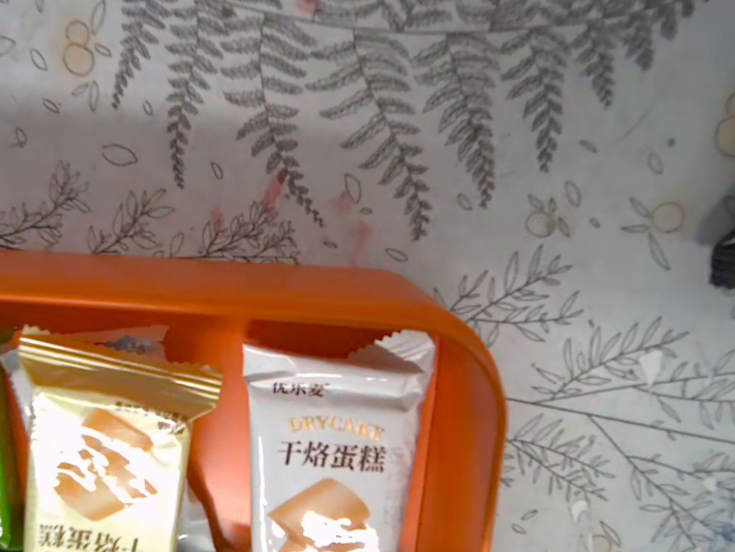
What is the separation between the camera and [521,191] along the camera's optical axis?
16.9cm

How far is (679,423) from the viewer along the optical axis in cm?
18.5

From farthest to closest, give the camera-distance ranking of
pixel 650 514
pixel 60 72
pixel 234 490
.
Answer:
pixel 650 514 → pixel 234 490 → pixel 60 72

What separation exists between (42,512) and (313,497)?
78 mm

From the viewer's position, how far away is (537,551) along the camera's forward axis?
0.610 feet

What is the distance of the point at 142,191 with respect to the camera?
0.503 feet

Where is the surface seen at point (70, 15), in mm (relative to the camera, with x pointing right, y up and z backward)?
(-83, 68, -144)

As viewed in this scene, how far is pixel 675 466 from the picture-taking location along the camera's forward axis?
187 mm

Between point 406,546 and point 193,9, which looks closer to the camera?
point 193,9

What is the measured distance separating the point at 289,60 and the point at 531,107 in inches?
2.62

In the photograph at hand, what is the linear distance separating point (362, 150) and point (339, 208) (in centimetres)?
1.6

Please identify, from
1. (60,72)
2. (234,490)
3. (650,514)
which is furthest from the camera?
(650,514)

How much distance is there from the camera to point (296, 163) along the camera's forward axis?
15.9cm

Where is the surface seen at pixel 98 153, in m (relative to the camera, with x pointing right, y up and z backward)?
(-0.079, 0.034, -0.150)

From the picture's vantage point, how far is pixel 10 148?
0.15m

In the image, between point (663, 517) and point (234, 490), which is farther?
point (663, 517)

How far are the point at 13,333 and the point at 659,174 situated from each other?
0.624 feet

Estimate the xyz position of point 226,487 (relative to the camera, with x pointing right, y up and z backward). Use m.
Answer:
(-0.046, -0.064, -0.167)

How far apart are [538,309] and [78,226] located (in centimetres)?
13.9

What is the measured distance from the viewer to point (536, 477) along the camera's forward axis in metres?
0.18

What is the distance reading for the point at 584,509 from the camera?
0.19 meters

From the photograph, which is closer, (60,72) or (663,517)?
(60,72)

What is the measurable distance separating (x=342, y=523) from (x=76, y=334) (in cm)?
9.6
